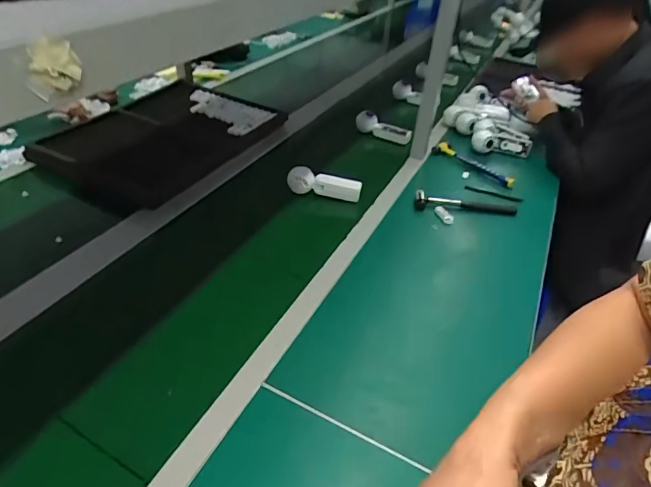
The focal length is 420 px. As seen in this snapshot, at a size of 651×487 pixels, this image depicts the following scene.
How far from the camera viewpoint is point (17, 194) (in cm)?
107.1

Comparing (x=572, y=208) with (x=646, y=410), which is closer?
(x=646, y=410)

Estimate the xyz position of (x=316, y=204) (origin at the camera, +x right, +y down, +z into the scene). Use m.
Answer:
(-0.023, -0.095, 1.045)

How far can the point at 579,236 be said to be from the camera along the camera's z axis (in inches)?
46.35

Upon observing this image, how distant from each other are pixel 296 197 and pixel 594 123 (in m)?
0.824

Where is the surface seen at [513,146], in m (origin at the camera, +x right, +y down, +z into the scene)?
(0.560, -0.288, 1.265)

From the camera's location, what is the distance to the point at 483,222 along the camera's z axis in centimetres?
100.4

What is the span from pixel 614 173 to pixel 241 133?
3.286 feet

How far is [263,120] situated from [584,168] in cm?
90.4

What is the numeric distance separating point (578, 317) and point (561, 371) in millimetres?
63

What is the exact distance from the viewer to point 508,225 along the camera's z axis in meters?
1.002

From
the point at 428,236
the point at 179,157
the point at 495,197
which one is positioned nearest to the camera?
the point at 428,236

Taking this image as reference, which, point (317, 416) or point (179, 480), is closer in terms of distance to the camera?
point (179, 480)

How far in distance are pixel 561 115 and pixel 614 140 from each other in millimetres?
259

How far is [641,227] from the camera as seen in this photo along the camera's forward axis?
130.7 centimetres

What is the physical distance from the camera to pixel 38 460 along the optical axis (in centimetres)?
50.9

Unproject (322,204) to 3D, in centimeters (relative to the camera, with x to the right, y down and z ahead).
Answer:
(-0.7, -9.5, 104.6)

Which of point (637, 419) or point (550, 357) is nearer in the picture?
point (637, 419)

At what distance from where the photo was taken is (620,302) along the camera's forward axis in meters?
0.342

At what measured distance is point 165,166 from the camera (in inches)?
53.55

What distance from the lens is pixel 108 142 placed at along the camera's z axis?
1313 millimetres

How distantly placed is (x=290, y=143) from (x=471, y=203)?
0.589 metres

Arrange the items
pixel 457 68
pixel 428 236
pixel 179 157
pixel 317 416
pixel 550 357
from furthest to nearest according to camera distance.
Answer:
pixel 457 68
pixel 179 157
pixel 428 236
pixel 317 416
pixel 550 357
